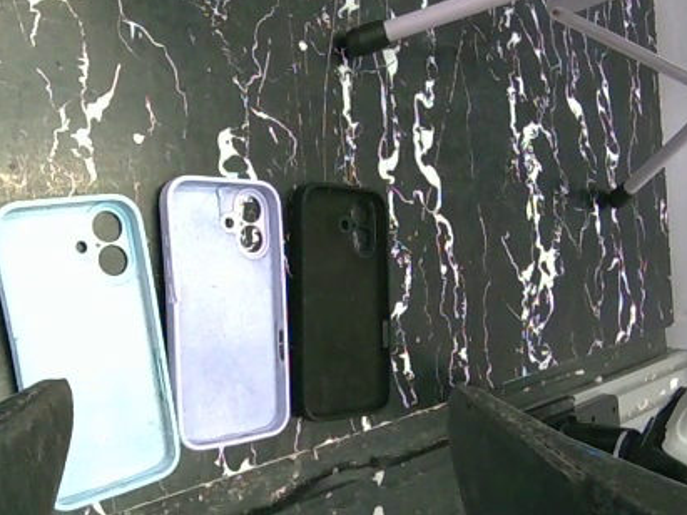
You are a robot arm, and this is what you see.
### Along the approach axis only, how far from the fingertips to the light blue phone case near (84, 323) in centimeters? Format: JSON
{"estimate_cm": 12.9}

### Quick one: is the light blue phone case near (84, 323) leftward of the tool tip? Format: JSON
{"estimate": true}

